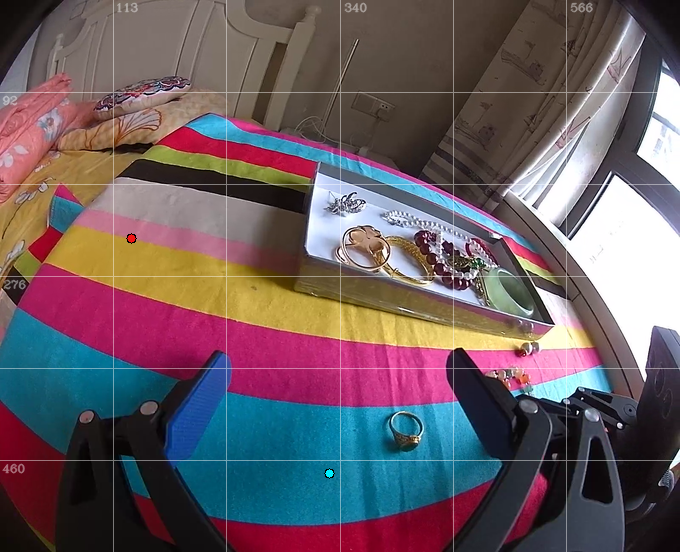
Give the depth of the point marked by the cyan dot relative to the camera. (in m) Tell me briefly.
Maybe 0.101 meters.

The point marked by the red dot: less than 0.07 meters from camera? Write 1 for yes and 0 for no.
0

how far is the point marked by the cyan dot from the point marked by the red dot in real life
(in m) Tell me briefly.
Approximately 0.200 meters.

